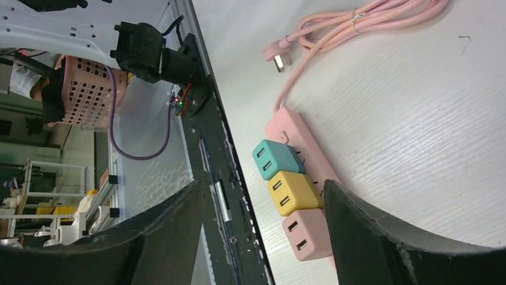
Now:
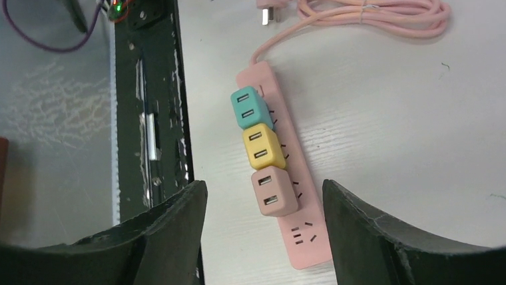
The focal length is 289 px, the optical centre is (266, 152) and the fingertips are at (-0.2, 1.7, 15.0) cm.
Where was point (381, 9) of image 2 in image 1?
[370, 14]
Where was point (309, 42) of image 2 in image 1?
[320, 71]
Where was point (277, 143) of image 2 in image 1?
[304, 183]
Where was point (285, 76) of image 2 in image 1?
[308, 112]
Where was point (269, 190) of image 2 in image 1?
[299, 234]
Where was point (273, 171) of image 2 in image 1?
[298, 216]
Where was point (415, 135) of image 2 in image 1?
[452, 128]
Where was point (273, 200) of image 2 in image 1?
[305, 244]
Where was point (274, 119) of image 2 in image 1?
[302, 160]
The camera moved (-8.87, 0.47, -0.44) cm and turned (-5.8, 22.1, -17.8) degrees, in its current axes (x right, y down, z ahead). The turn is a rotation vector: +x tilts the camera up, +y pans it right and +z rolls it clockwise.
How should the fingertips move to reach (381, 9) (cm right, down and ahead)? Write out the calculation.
Match in image 1: (370, 14)
Lens distortion: small
Without the rotation = (370, 14) rotated by (5.8, -22.1, 17.8) degrees = (298, 11)
Parallax in x = 298 - 381 = -83 px
Pixels from centre = 298 - 266 = 32 px
Depth = (focal length * move right - pixels from centre * move ahead) / parallax = (289 * (-8.87) - 32 * (-0.44)) / (-83) = (-2563.43 - (-14.08)) / (-83) = -2549.35 / (-83) = 30.7 cm
Right of the camera ≈ 12.4 cm
Down from the camera ≈ -15.3 cm
From the fingertips = (right, down, depth) - fingertips = (12.4, -15.3, 30.7) - (-0.2, 1.7, 15.0) = (12.6, -17.0, 15.7) cm
Would closing now pinch that exact spot? no
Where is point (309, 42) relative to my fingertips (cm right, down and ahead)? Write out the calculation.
Match in image 1: (320, 71)
Lens distortion: small
Without the rotation = (320, 71) rotated by (5.8, -22.1, 17.8) degrees = (236, 43)
Parallax in x = 236 - 309 = -73 px
Pixels from centre = 236 - 266 = -30 px
Depth = (focal length * move right - pixels from centre * move ahead) / parallax = (289 * (-8.87) - (-30) * (-0.44)) / (-73) = (-2563.43 - 13.2) / (-73) = -2576.63 / (-73) = 35.3 cm
Right of the camera ≈ 5.4 cm
Down from the camera ≈ -13.5 cm
From the fingertips = (right, down, depth) - fingertips = (5.4, -13.5, 35.3) - (-0.2, 1.7, 15.0) = (5.6, -15.2, 20.3) cm
Would closing now pinch that exact spot? no
